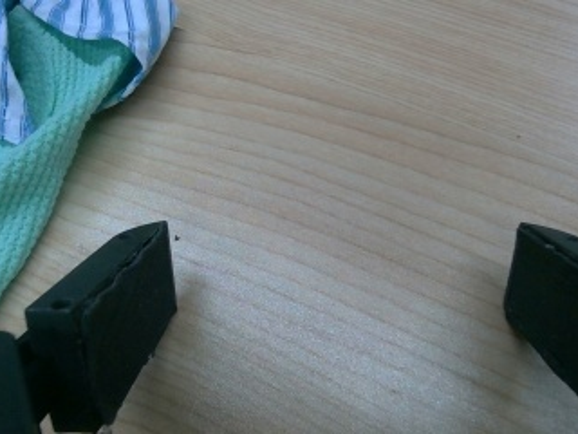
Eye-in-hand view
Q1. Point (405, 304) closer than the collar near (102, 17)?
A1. Yes.

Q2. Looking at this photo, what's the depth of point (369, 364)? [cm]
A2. Approximately 9.0 cm.

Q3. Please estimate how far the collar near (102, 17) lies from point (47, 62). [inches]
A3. Approximately 0.9 in.

